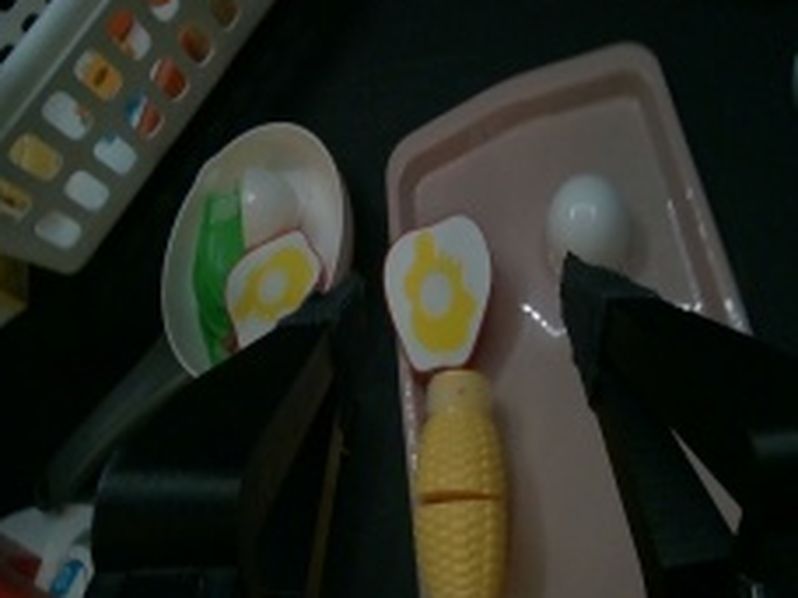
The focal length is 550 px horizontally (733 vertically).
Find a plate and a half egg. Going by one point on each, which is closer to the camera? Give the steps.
Plate: at (204, 194), depth ≈ 33.3 cm
Half egg: at (439, 292), depth ≈ 26.3 cm
Compare the depths: 26.3 < 33.3
Closer to the camera: half egg
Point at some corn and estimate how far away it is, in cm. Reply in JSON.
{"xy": [463, 491], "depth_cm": 22.0}
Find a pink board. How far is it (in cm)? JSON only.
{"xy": [635, 166], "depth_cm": 26.7}
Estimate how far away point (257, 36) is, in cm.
41.9
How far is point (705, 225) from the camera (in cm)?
23.8
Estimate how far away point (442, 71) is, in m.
0.338
